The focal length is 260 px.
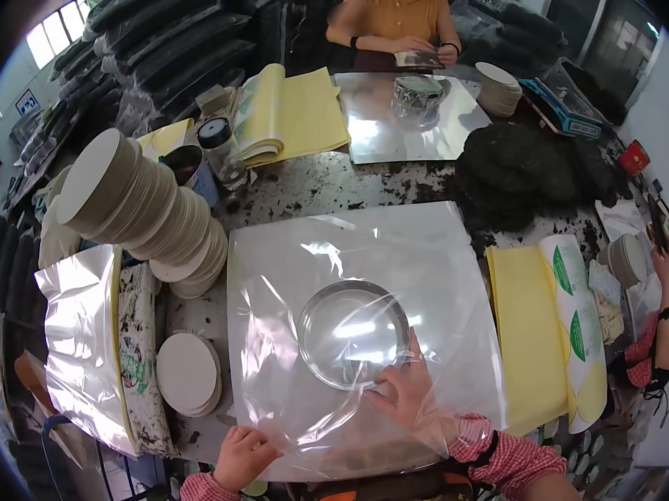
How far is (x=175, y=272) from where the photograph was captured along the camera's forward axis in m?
0.41

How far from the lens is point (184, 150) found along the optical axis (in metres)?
0.57

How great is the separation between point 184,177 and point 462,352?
2.112 feet

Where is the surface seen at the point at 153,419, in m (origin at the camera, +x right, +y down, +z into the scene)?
(-0.370, 0.329, 0.334)

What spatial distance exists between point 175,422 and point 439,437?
50.5cm

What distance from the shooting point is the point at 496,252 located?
461mm

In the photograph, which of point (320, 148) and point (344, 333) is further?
point (320, 148)

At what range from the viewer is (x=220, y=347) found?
1.454ft

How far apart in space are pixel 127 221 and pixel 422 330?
0.49 metres

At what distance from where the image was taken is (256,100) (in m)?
0.69

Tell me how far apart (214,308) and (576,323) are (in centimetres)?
79.1

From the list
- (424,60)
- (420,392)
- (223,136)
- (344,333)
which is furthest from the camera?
(424,60)

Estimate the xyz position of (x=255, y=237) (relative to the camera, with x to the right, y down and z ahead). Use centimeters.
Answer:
(-16.6, -2.8, 52.4)

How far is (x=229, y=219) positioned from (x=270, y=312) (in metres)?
0.27

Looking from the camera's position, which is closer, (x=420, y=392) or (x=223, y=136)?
(x=420, y=392)

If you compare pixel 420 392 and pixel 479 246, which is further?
pixel 479 246

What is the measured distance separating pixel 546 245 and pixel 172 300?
885 mm

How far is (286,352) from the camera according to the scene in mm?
383

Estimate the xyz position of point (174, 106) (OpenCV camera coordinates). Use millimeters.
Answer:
(-943, -848, 1119)

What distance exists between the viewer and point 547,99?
598 mm

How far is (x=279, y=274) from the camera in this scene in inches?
17.93

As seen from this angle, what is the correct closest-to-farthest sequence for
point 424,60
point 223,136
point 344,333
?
point 344,333 < point 223,136 < point 424,60

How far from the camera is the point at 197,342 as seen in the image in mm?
418
